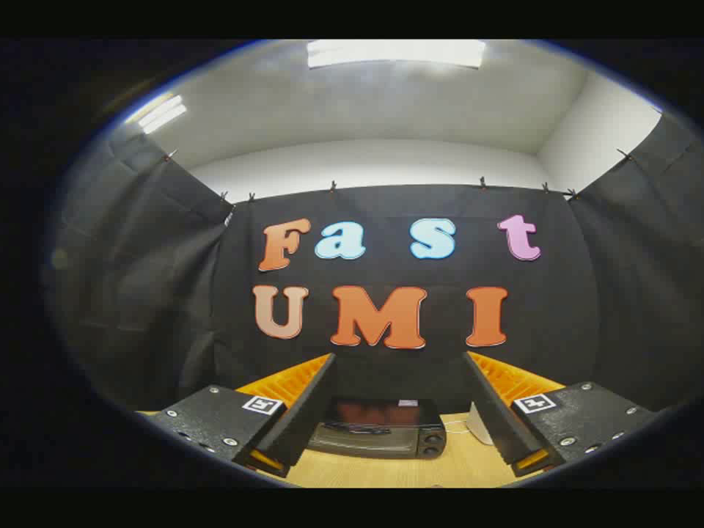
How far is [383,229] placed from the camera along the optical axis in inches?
36.18

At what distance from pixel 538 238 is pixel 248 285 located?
1.254 m

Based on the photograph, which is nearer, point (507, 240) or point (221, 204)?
point (507, 240)

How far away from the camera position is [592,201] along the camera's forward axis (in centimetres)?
63.0

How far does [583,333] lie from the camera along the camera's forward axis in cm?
55.1

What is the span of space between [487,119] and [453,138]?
359 mm

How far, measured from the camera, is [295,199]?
1.109 meters

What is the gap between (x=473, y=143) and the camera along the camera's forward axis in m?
1.599

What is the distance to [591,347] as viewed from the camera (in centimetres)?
51.6

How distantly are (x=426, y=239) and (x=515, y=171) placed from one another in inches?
54.34

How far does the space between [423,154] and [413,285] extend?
4.522 feet

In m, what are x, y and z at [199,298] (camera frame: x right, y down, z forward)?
(-0.796, 0.185, 1.036)

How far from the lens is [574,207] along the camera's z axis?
736mm

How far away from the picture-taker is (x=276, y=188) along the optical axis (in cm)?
171.1

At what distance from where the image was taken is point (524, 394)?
68 millimetres

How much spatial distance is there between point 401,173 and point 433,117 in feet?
2.021

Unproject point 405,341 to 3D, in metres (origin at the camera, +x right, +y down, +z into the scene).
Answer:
(0.169, 0.296, 0.746)

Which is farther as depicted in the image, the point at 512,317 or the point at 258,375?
the point at 258,375

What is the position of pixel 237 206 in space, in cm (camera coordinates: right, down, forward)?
(-67.1, -37.3, 123.3)

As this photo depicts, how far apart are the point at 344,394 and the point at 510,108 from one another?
226.9 centimetres

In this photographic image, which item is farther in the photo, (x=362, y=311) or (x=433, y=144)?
(x=433, y=144)
